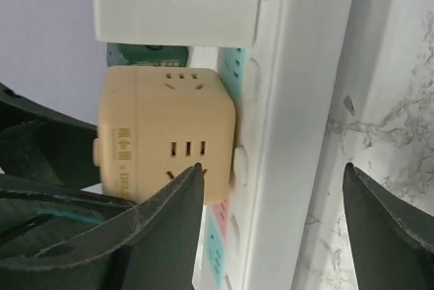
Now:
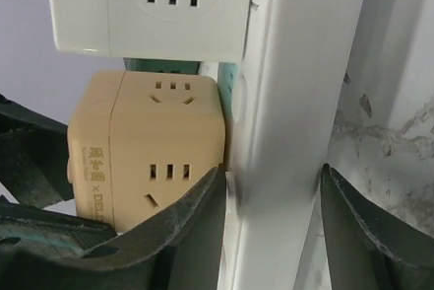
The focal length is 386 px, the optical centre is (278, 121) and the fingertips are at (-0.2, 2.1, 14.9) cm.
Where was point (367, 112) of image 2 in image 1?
[350, 111]
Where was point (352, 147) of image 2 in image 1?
[338, 141]
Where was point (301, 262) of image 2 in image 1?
[300, 250]
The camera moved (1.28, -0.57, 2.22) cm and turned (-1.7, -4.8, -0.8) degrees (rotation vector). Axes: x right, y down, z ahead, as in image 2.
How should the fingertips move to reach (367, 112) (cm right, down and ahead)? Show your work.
In image 1: (350, 111)
Lens distortion: small
With the camera's turn undone = (350, 111) rotated by (1.7, 4.8, 0.8) degrees = (384, 100)
Disparity in x = 384 - 367 = 17 px
Pixels from centre = 384 - 278 = 106 px
Depth = (focal length * move right - pixels from centre * move ahead) / disparity = (386 * 1.28 - 106 * 2.22) / 17 = (494.08 - 235.32) / 17 = 258.76 / 17 = 15.2 cm
Right of the camera = (x - centre x) * depth / focal length = (367 - 278) * 15.2 / 386 = 3.5 cm
Down from the camera = (y - centre y) * depth / focal length = (112 - 121) * 15.2 / 386 = -0.4 cm
From the fingertips = (right, down, depth) - fingertips = (3.5, -0.4, 15.2) - (-0.2, 2.1, 14.9) = (3.7, -2.5, 0.3) cm
Between the fingers? no
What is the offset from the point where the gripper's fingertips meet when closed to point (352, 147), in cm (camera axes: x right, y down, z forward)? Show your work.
In image 1: (338, 141)
Lens distortion: small
With the camera's turn undone = (338, 141) rotated by (1.7, 4.8, 0.8) degrees = (371, 131)
Disparity in x = 371 - 352 = 19 px
Pixels from centre = 371 - 278 = 93 px
Depth = (focal length * move right - pixels from centre * move ahead) / disparity = (386 * 1.28 - 93 * 2.22) / 19 = (494.08 - 206.46) / 19 = 287.62 / 19 = 15.1 cm
Right of the camera = (x - centre x) * depth / focal length = (352 - 278) * 15.1 / 386 = 2.9 cm
Down from the camera = (y - centre y) * depth / focal length = (147 - 121) * 15.1 / 386 = 1.0 cm
From the fingertips = (right, down, depth) - fingertips = (2.9, 1.0, 15.1) - (-0.2, 2.1, 14.9) = (3.1, -1.1, 0.2) cm
Between the fingers? maybe
